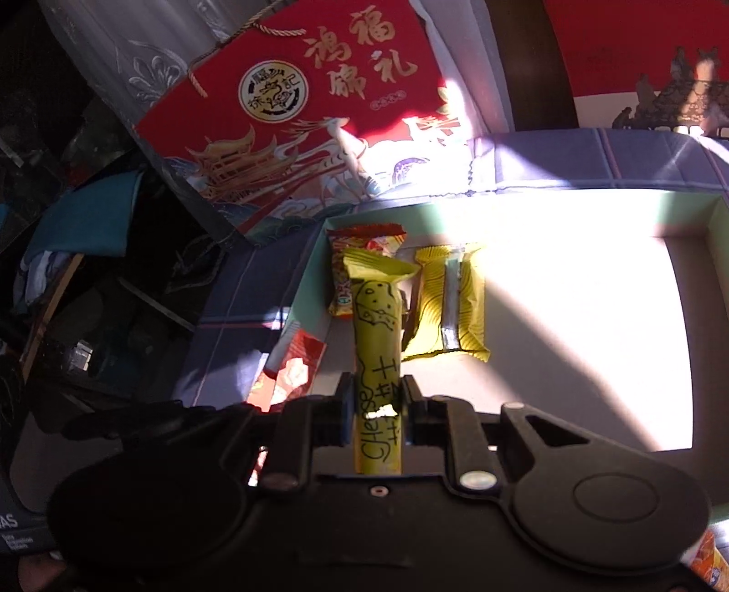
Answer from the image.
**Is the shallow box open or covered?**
The box is open at the top.

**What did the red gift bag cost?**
Can't tell from the photo.

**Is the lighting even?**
No, harsh sunlight overexposes some areas while others are in deep shadow.

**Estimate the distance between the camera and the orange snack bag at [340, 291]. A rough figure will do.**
around 0.29 meters

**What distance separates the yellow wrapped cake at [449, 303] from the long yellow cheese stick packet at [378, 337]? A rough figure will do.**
around 0.14 meters

